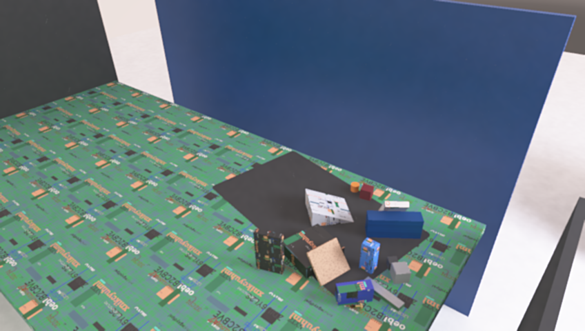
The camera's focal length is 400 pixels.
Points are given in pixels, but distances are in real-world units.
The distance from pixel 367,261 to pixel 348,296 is 0.104 metres.
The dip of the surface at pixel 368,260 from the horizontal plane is 90 degrees.
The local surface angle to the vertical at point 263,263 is 0 degrees.
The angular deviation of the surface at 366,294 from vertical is 0 degrees.
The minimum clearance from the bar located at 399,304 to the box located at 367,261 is 0.019 metres.
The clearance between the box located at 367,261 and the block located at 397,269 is 0.031 metres.
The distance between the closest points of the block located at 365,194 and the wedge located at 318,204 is 0.043 metres.
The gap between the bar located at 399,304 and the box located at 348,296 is 0.005 metres.
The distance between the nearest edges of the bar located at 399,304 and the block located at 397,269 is 0.033 metres.
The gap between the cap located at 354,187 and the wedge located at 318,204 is 0.042 metres.
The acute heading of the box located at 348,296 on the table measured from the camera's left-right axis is 8 degrees.
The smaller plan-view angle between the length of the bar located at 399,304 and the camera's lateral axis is 48 degrees.
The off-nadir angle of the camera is 57 degrees.
